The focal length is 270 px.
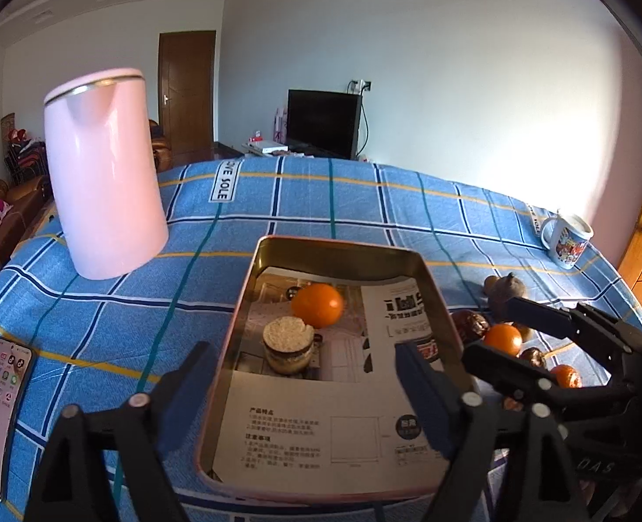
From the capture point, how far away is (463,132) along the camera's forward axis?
111.4cm

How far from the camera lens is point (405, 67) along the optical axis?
1194 mm

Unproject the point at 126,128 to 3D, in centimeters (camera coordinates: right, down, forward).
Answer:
(-18.1, -12.9, 18.1)

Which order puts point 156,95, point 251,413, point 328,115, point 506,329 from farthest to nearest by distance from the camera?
point 156,95, point 328,115, point 506,329, point 251,413

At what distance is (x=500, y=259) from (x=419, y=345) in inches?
9.90

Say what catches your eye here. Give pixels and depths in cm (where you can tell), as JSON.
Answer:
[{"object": "printed mug", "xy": [568, 239]}, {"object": "gold metal tray", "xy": [247, 298]}, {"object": "small round layered cake", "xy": [288, 344], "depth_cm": 15.9}, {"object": "brown pointed fruit", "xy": [509, 286], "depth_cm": 22.3}, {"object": "tall pink kettle", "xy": [104, 176], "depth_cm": 18.1}]

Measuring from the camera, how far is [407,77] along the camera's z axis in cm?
122.0

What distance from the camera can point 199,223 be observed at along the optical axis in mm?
325

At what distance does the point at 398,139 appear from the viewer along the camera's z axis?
4.731ft

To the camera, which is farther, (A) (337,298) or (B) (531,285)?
(B) (531,285)

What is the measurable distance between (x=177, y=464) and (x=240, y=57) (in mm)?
3782

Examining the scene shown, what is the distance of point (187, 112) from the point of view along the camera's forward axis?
3293 mm

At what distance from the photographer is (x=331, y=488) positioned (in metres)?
0.110

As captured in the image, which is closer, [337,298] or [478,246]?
[337,298]

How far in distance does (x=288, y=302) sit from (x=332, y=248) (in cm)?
6.2

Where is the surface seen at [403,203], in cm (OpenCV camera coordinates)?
(12.8, -8.9, 39.2)

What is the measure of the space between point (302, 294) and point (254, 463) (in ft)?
0.403

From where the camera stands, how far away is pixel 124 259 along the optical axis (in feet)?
0.752
